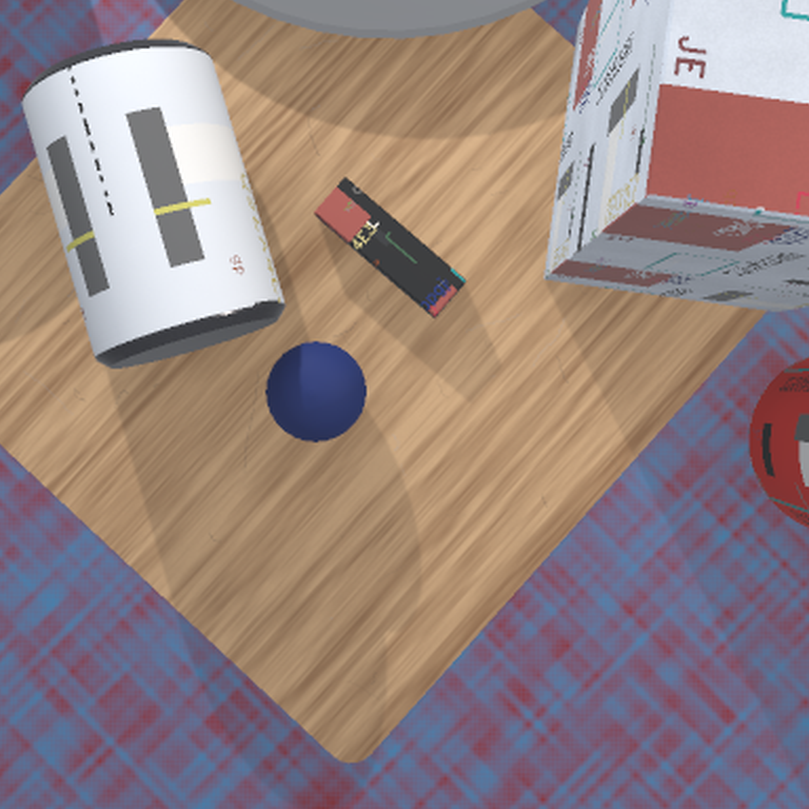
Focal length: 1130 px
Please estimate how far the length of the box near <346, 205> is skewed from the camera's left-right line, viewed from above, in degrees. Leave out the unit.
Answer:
41
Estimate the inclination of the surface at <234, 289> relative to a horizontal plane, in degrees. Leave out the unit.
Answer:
41
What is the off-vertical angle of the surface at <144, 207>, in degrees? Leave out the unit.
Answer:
85
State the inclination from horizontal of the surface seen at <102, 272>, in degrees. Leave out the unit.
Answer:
32
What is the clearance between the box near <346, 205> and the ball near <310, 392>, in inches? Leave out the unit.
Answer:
1.3
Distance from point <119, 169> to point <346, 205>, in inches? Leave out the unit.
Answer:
3.8
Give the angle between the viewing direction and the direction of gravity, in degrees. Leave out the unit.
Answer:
2
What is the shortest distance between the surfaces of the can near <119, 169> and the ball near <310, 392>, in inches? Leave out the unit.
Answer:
0.5
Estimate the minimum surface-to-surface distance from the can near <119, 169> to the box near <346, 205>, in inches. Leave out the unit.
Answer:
0.9
